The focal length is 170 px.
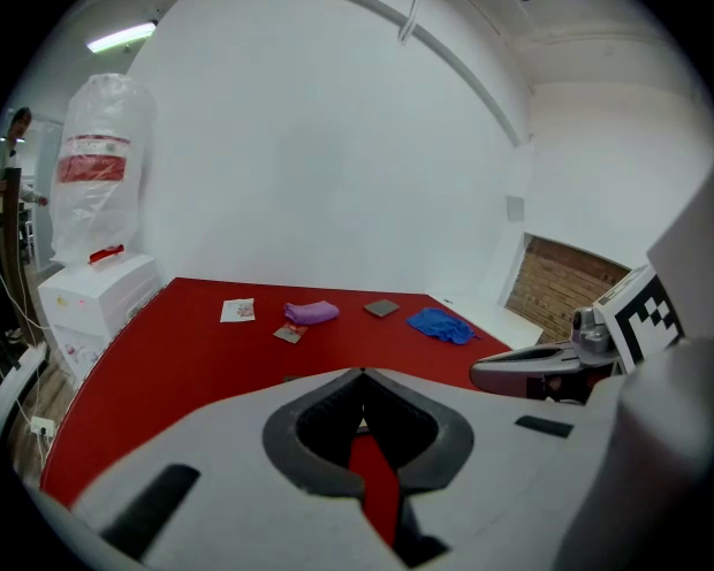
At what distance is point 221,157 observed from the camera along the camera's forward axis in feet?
1.27

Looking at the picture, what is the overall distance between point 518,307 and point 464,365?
143.1cm

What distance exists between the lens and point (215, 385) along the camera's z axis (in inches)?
8.61

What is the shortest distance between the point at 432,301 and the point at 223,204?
1019 mm

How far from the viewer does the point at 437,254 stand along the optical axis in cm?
92.1

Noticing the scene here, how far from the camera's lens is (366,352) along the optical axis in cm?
40.7

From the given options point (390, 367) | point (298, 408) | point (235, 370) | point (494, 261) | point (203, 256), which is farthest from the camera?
point (494, 261)

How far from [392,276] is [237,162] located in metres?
0.77

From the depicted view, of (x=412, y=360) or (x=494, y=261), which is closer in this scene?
(x=412, y=360)

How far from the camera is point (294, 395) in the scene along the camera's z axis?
6.9 centimetres

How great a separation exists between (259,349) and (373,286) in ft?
1.90

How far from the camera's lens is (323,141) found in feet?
1.62

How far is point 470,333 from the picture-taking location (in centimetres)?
57.0

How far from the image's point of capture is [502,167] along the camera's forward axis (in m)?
0.92

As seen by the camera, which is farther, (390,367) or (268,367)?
(390,367)

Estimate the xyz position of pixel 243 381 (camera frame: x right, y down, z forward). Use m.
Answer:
(-0.195, 0.165, 0.246)

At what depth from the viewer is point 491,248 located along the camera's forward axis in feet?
3.85

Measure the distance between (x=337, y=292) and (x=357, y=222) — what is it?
294 mm

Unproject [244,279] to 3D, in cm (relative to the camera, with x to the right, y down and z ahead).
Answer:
(-40.3, -2.3, 56.5)

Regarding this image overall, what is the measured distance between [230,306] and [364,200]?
586mm

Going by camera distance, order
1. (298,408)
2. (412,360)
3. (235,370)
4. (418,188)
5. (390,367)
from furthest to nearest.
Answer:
1. (418,188)
2. (412,360)
3. (390,367)
4. (235,370)
5. (298,408)

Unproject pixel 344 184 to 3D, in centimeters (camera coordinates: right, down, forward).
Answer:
(-4.6, -37.1, 58.7)

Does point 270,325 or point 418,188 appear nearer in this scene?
point 270,325
